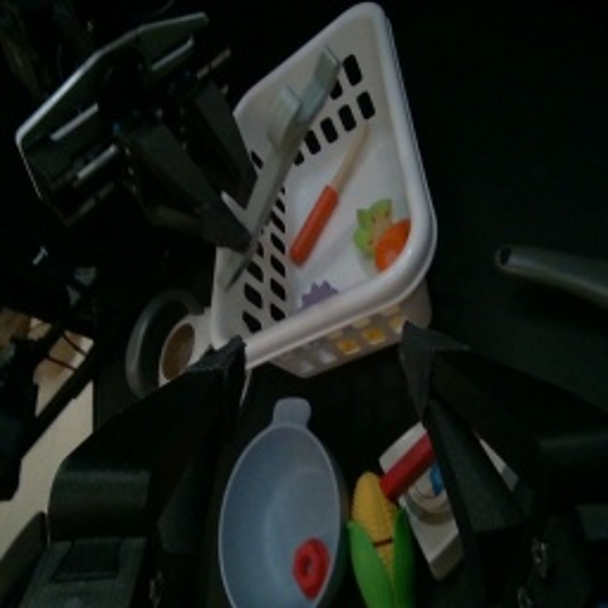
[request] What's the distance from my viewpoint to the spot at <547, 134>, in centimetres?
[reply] Around 35.1cm.
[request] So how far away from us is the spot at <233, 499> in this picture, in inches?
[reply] Estimated at 13.3in.
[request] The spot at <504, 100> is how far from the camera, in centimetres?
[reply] That's 39.3cm.
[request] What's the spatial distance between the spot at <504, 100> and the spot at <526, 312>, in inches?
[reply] ~7.6in
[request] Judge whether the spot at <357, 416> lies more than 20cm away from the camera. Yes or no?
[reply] yes
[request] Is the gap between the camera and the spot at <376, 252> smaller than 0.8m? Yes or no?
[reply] yes
